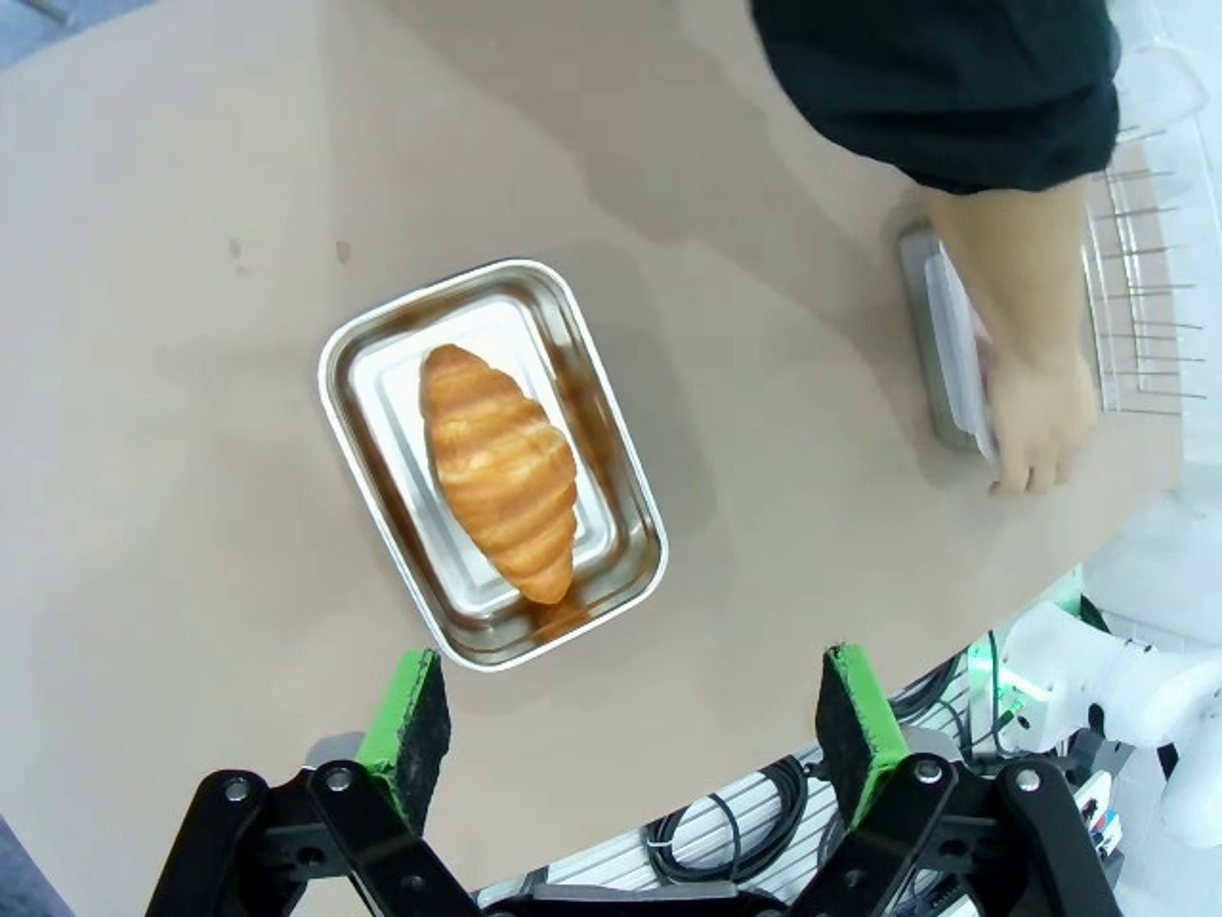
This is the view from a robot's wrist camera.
Prompt: real length of the bread? Tell me briefly.
Response: Best guess, 12.5 centimetres.

Prompt: narrower than 10 centimetres, the bread? Yes or no?
Response: yes

